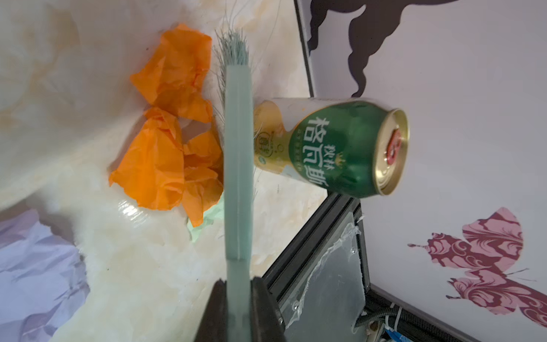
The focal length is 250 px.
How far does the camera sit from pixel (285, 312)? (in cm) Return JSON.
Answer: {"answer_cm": 32.4}
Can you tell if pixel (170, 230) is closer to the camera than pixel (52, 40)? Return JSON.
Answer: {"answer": false}
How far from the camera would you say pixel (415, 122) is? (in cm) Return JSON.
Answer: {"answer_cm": 32.0}
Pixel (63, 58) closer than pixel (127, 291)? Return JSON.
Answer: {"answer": true}
